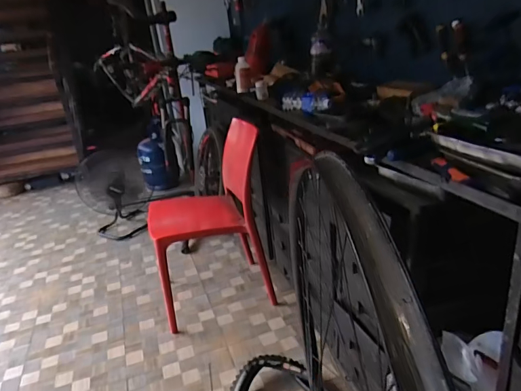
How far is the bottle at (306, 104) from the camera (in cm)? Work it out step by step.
Edge pixels: (281, 100), (331, 104)
Physical size ≈ 17.8 cm
Size in pixels = √((331 - 281)² + (104 - 100)²) = 50 px
Focal length ≈ 420 px
Distance from the camera = focal length · physical size / size in pixels = 420 · 17.8 / 50 = 149.5 cm
